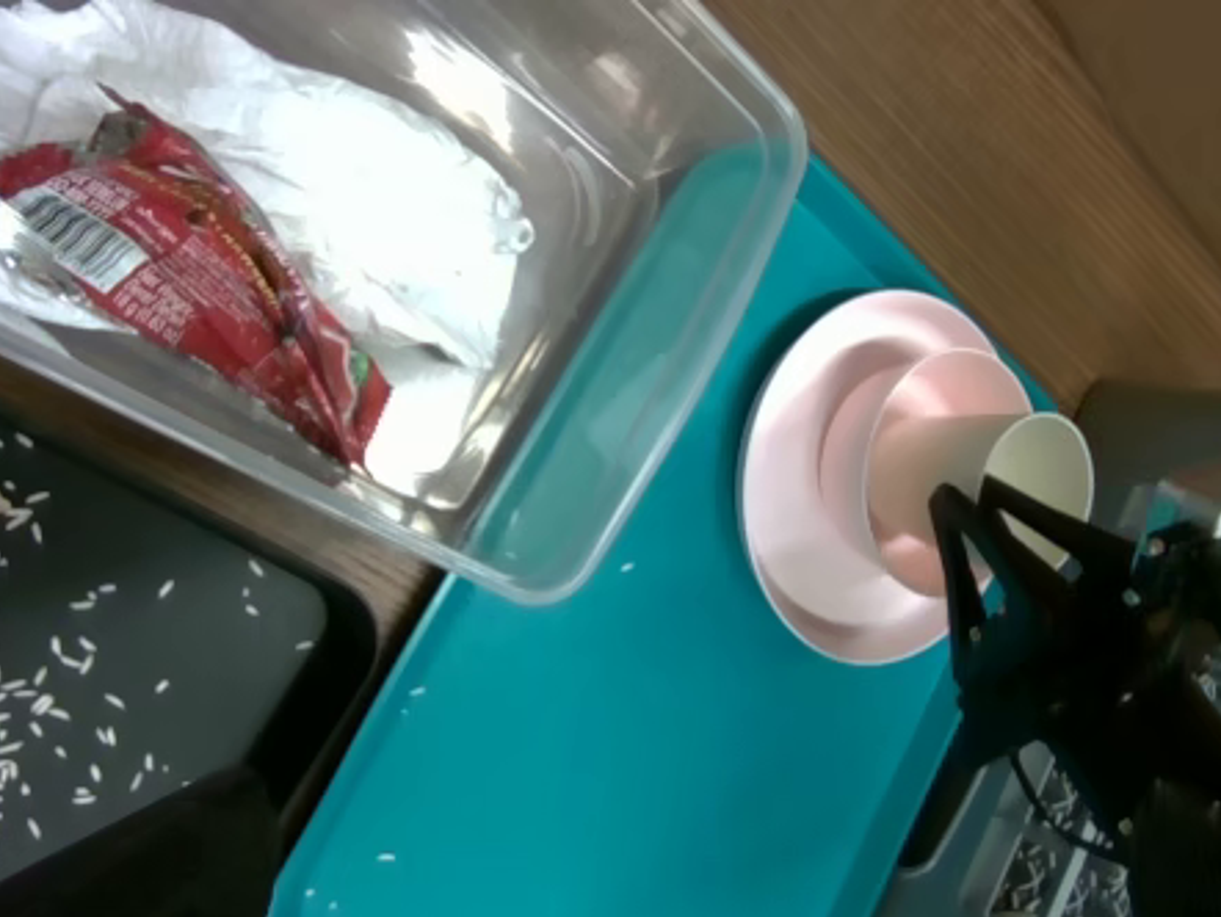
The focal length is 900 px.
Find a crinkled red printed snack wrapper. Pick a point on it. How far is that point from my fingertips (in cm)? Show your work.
Where the fingertips would meet: at (700, 818), depth ≈ 9.5 cm
Crinkled red printed snack wrapper: at (117, 216), depth ≈ 24.1 cm
Forward = object depth - fingertip depth = 24.1 - 9.5 = 14.6 cm
Right of the fingertips ≈ -15.9 cm
Down from the fingertips ≈ -11.1 cm
Straight-line distance = √(forward² + right² + down²) = √(14.6² + (-15.9)² + (-11.1)²) = 24.3 cm
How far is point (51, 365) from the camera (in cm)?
24.5
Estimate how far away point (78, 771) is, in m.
0.298
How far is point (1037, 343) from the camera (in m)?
0.527
